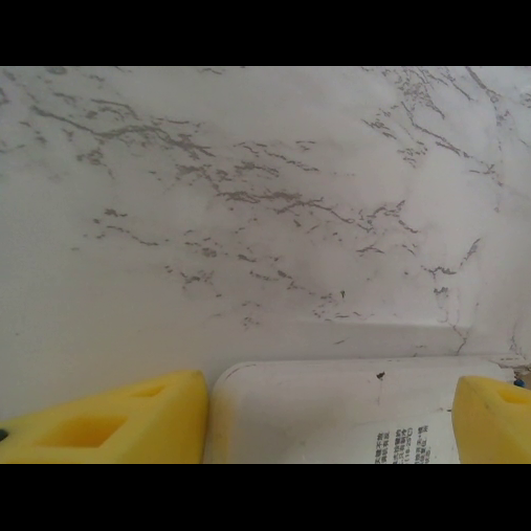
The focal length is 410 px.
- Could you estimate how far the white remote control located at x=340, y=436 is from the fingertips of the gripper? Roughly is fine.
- 0.01 meters.
